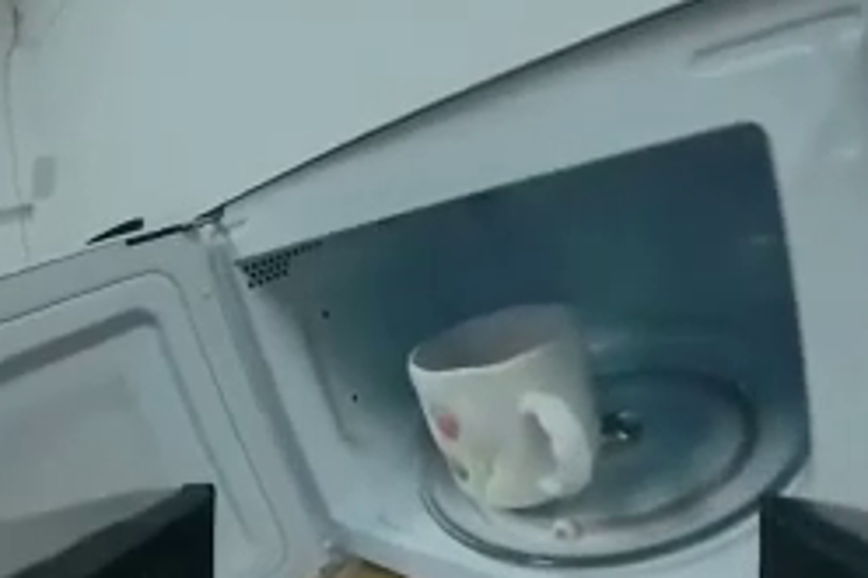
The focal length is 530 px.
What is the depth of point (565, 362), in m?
0.26
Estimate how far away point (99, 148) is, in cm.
166.7
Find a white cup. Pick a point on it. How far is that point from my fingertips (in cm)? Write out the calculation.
Where the fingertips would meet: at (443, 494), depth ≈ 10.7 cm
White cup: at (502, 404), depth ≈ 24.7 cm
Forward = object depth - fingertip depth = 24.7 - 10.7 = 14.0 cm
Right of the fingertips ≈ 1.9 cm
Down from the fingertips ≈ 2.3 cm
Straight-line distance = sqrt(forward^2 + right^2 + down^2) = sqrt(14.0^2 + 1.9^2 + 2.3^2) = 14.3 cm
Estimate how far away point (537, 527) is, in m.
0.26
